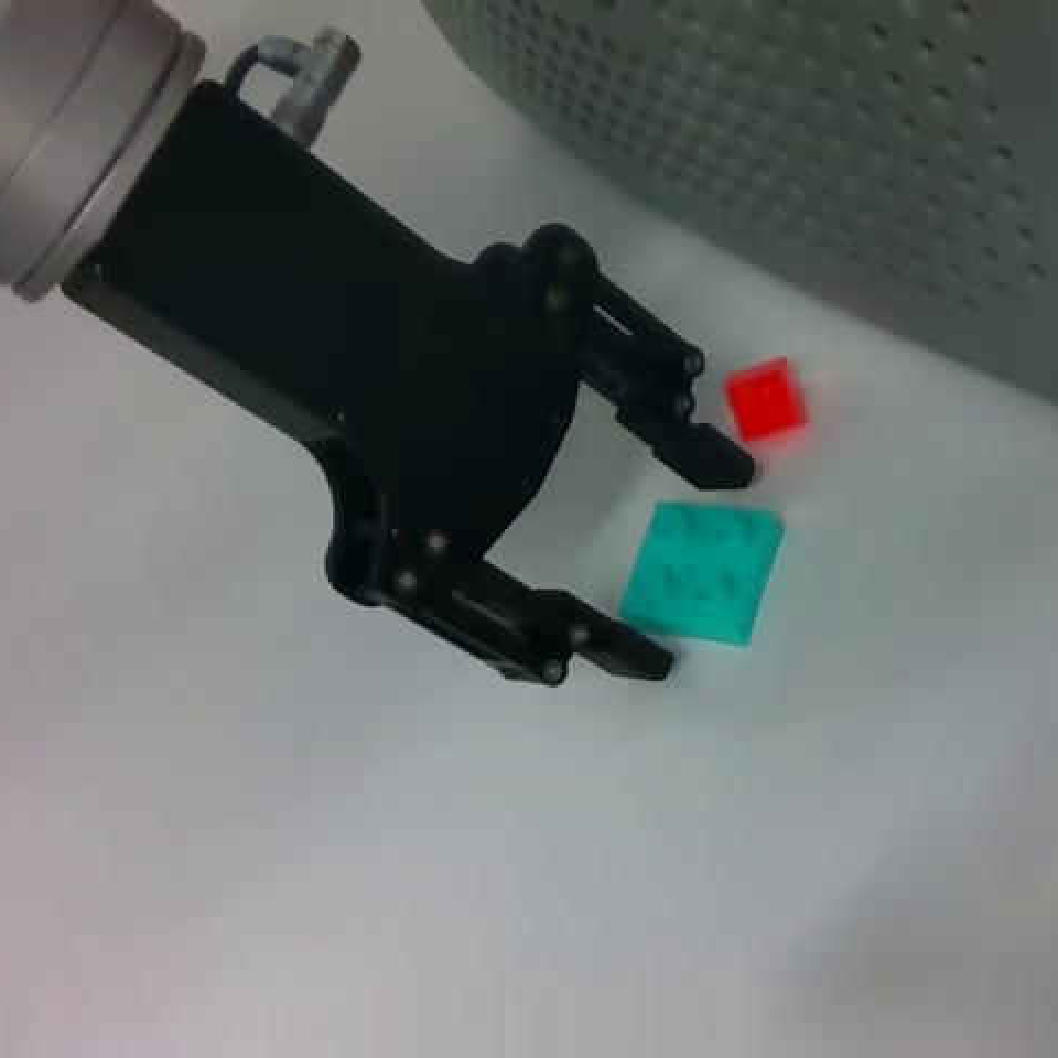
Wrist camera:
Question: The direction from the storage bin @ (964, 177) to the teal block @ (702, 567) in the image: down or up?
Answer: down

Question: Keeping the storage bin @ (964, 177) where it is, which way must the red block @ (765, 397) be moved to reach it, right or left?
Answer: right

Question: In this photo, with respect to the storage bin @ (964, 177), does the teal block @ (702, 567) appear left or right?
Answer: left

Question: Toward the teal block @ (702, 567), does the red block @ (765, 397) need to move up or down in the image?
Answer: down

Question: Does the red block @ (765, 397) come in narrower than 4 cm? Reply YES or NO.
Answer: YES.

